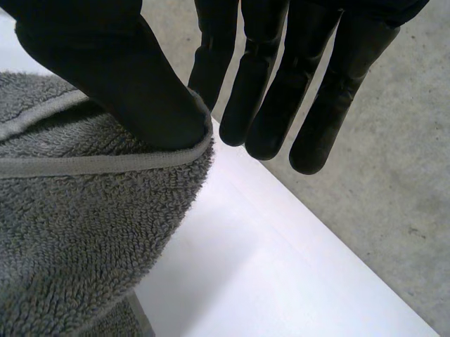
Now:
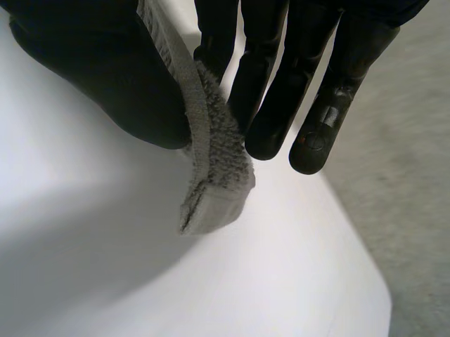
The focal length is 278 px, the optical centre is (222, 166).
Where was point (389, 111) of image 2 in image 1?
[393, 154]
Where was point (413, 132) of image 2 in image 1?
[430, 171]
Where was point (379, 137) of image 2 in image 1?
[392, 184]
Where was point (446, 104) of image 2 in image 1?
out of view
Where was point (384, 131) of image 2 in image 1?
[396, 177]
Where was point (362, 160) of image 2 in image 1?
[382, 214]
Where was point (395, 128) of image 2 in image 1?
[407, 171]
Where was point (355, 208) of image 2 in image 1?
[392, 271]
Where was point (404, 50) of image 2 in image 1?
[388, 89]
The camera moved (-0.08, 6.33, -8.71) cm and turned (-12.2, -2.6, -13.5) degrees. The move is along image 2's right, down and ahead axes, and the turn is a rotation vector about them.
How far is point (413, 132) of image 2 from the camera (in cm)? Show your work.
Match in image 1: (430, 171)
Lens distortion: small
With the camera's turn undone = (430, 171) rotated by (12.2, 2.6, 13.5) degrees = (450, 163)
Disparity in x = 450 − 413 = 37 px
Pixels from centre = 450 − 222 = 228 px
Depth = (focal length × move right − pixels from centre × move ahead) ÷ disparity = (278 × (-0.08) − 228 × (-8.71)) ÷ 37 = (-22.24 − (-1985.88)) ÷ 37 = 1963.64 ÷ 37 = 53.1 cm
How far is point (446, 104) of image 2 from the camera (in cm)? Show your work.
Match in image 1: out of view, so can't triangulate
Depth ≈ 49.9 cm
